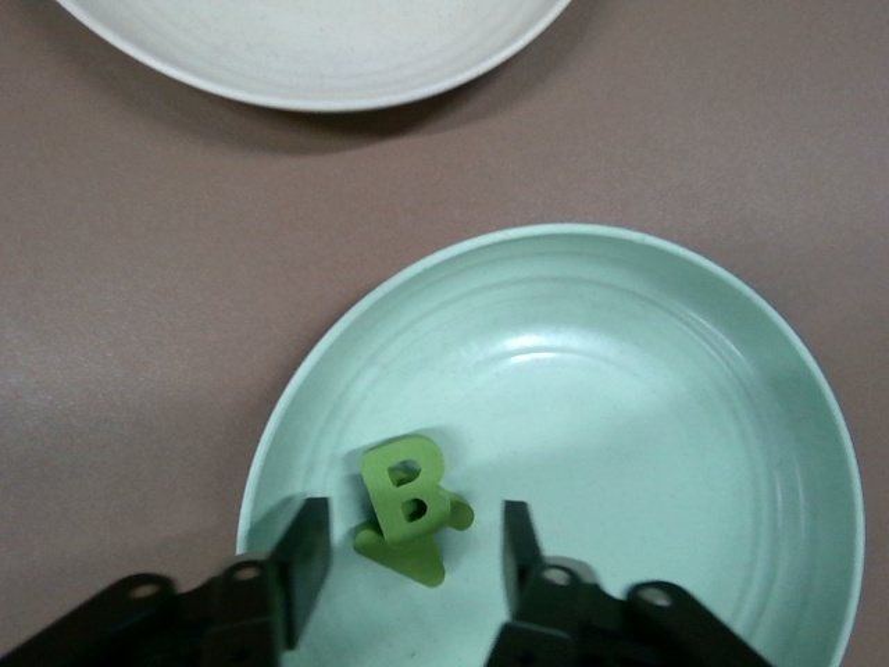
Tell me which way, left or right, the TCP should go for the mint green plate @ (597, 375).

That's right.

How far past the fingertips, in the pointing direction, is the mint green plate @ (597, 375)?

The mint green plate @ (597, 375): 3 centimeters.

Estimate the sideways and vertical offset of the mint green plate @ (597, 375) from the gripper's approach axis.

It's 6 centimeters right and 5 centimeters up.

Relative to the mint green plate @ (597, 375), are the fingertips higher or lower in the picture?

The fingertips are lower in the picture.

